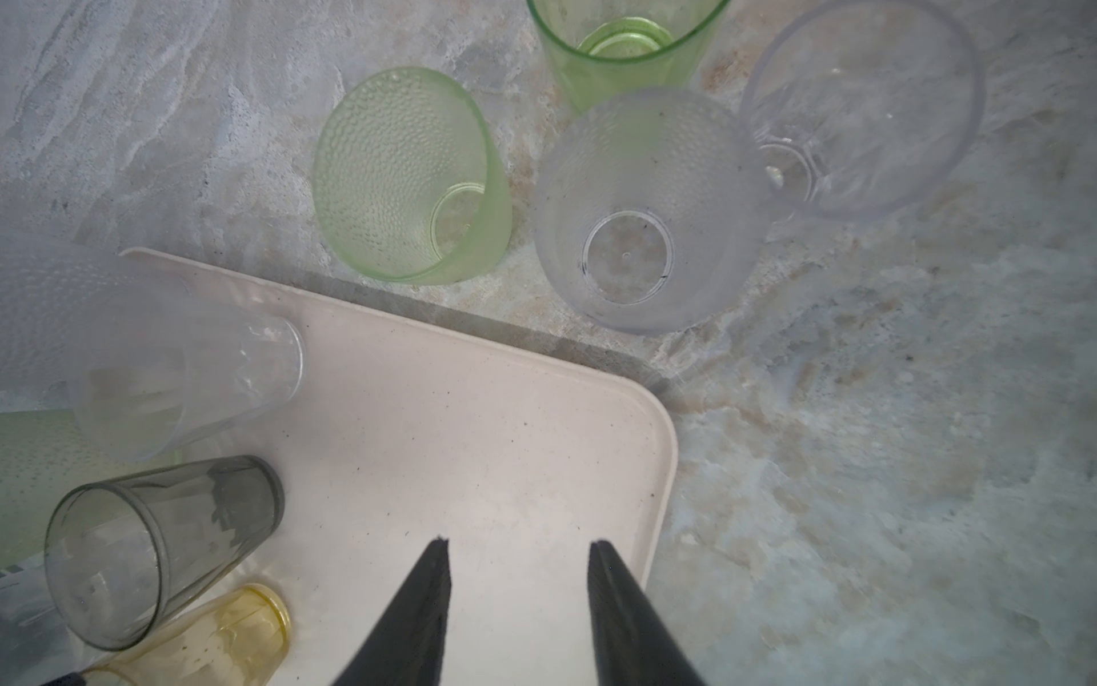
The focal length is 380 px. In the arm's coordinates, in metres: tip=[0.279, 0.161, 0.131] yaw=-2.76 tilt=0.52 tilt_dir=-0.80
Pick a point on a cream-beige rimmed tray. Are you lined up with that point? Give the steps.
Cream-beige rimmed tray: at (440, 432)
Spot straight below the gripper: (562, 444)
Gap right in the picture ≈ -0.072 m
Gap up in the picture ≈ 0.004 m
Picture right, in the arm's axes = (cos(yaw), sin(yaw)) = (cos(-2.76), sin(-2.76)) = (-0.928, -0.372)
Picture up, in the arm's axes = (-sin(yaw), cos(yaw)) = (0.372, -0.928)
Move = gap right * picture right + gap up * picture up = -0.072 * (-0.928, -0.372) + 0.004 * (0.372, -0.928) = (0.068, 0.023) m
Target = tip + move = (0.279, 0.161) + (0.068, 0.023) = (0.347, 0.184) m
Distance to move = sqrt(0.068^2 + 0.023^2) = 0.072 m
Lined up (within 0.02 m)? 0.072 >= 0.02, so no
